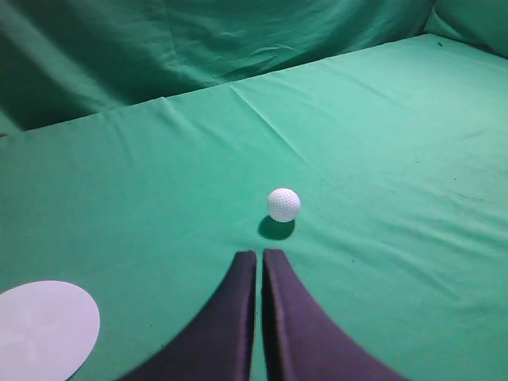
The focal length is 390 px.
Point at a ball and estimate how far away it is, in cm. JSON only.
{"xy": [282, 200], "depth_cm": 41.5}
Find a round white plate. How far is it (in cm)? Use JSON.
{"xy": [50, 321], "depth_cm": 34.2}
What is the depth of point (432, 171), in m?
0.506
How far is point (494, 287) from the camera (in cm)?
37.3
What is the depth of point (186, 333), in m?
0.074
